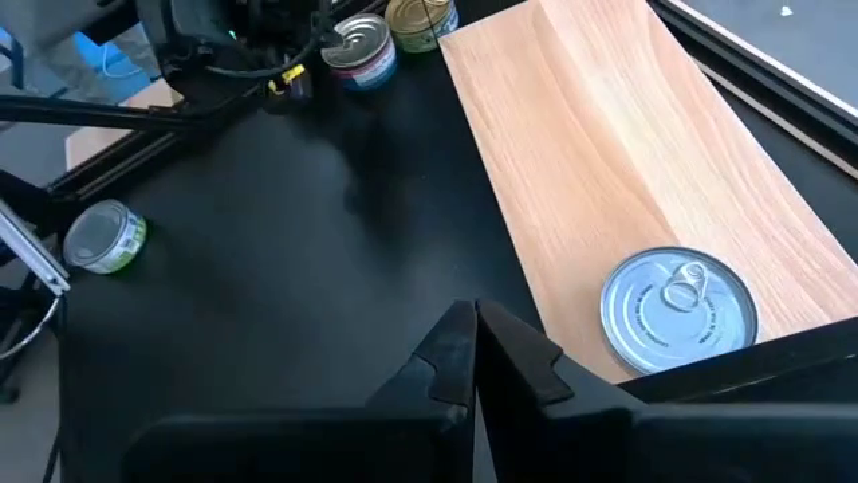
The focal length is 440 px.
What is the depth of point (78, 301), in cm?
52.0
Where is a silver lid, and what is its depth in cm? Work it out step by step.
Location: (677, 302)
Edges: (604, 324), (744, 285)
Span in the image = √((744 − 604)² + (324 − 285)²) = 145 px
Physical span ≈ 9.4 cm
Depth = focal length × physical span / span in the image = 440 × 9.4 / 145 = 28.5 cm
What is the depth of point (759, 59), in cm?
38.8
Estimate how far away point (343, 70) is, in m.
0.504
